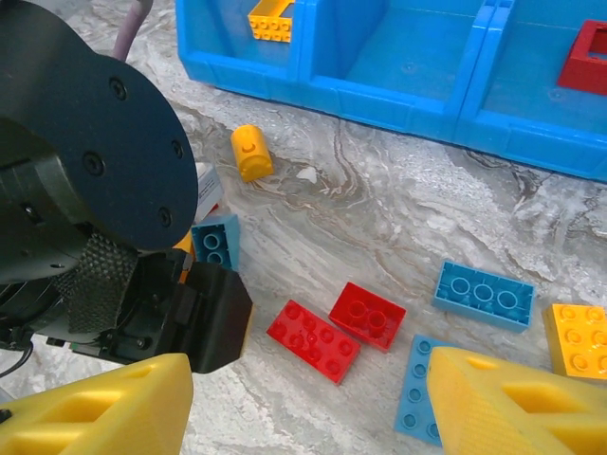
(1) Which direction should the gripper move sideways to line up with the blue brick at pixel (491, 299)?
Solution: right
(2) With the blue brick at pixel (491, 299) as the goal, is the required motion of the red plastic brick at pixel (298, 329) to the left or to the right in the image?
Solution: right
